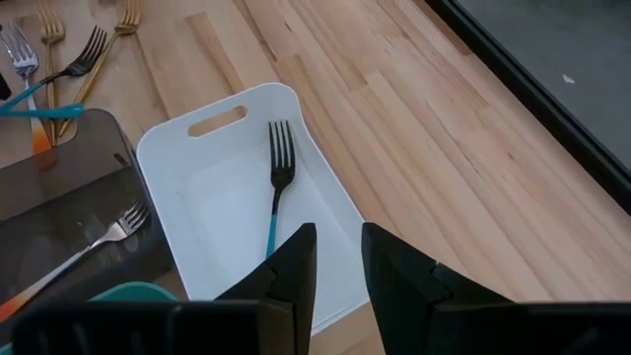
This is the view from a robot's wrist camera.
Q1. how far the white tray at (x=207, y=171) from gripper fingers
A1. The gap from the gripper tips to the white tray is around 10.0 inches.

Q2. How much more must the gripper move forward for its fingers to be level with the blue-handled black fork at (x=281, y=142)?
A2. Along the tool axis, the blue-handled black fork at (x=281, y=142) sits beyond the tool tip by 8.9 inches.

Q3. Which way is the blue-handled black fork at (x=281, y=142), left or right of the gripper jaws?
A3. Horizontally, the blue-handled black fork at (x=281, y=142) is offset from the gripper to the left.

